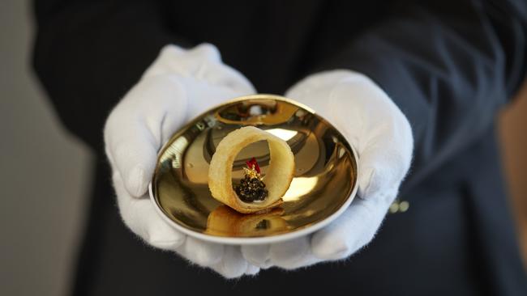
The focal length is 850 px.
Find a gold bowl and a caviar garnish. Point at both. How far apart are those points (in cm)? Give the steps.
Gold bowl: at (302, 196), depth ≈ 49.6 cm
Caviar garnish: at (251, 184), depth ≈ 50.8 cm
Gap in the image plane ≈ 3.0 cm
Depth gap = 50.8 − 49.6 = 1.2 cm
Total distance = √(gap in the image plane² + depth gap²) = √(3.0² + 1.2²) = 3.2 cm
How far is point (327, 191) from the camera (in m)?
0.490
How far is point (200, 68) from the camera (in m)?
0.615
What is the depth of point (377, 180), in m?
0.485
